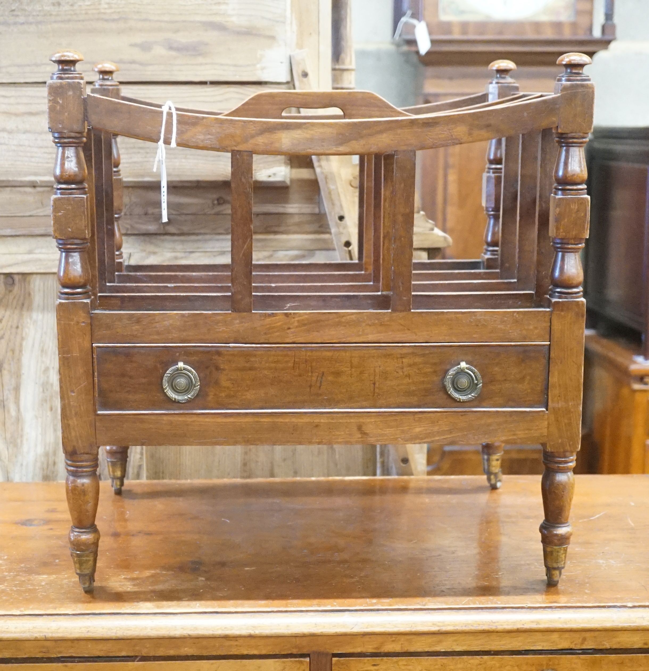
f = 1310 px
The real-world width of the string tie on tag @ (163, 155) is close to 0.02 m.
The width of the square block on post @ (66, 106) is 0.03 m.
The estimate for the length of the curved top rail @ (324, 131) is 0.41 m.
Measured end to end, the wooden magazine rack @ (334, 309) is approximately 0.48 m.
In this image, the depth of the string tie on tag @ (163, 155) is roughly 1.22 m.
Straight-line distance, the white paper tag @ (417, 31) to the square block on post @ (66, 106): 0.68 m.
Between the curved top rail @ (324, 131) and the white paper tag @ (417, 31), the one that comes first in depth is the curved top rail.
